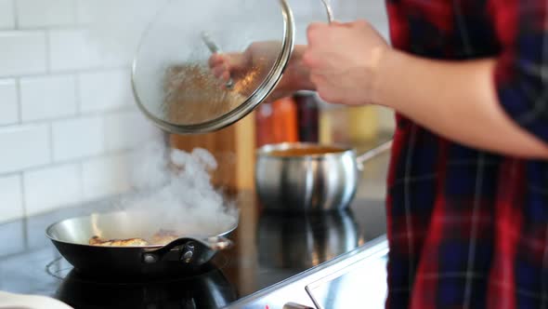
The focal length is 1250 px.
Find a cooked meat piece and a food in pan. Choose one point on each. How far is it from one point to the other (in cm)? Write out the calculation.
Cooked meat piece: pixel (118, 242), depth ≈ 183.4 cm
Food in pan: pixel (136, 241), depth ≈ 185.0 cm
Gap across the image ≈ 2.4 cm
Depth gap = 185.0 - 183.4 = 1.6 cm
Straight-line distance = √(gap across the image² + depth gap²) = √(2.4² + 1.6²) = 2.9 cm
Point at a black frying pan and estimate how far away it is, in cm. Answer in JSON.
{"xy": [130, 256], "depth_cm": 176.0}
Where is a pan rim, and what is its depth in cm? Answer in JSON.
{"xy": [127, 248], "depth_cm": 175.0}
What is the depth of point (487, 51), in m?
1.50
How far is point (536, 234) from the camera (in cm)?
146.8
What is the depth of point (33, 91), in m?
2.23
